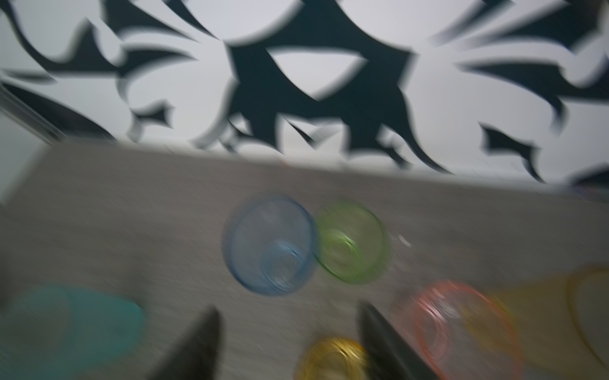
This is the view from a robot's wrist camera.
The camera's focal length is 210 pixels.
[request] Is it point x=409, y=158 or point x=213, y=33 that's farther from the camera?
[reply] Point x=409, y=158.
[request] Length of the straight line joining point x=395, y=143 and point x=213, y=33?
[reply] About 31.2 cm.
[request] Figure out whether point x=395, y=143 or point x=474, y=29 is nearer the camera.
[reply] Point x=474, y=29.
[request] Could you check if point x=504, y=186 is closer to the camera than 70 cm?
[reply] Yes.
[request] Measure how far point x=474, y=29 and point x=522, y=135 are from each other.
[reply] About 19.0 cm.
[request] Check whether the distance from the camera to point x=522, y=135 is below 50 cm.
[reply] Yes.
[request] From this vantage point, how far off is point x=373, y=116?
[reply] About 32.7 cm.
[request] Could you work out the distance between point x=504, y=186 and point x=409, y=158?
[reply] About 16.4 cm.
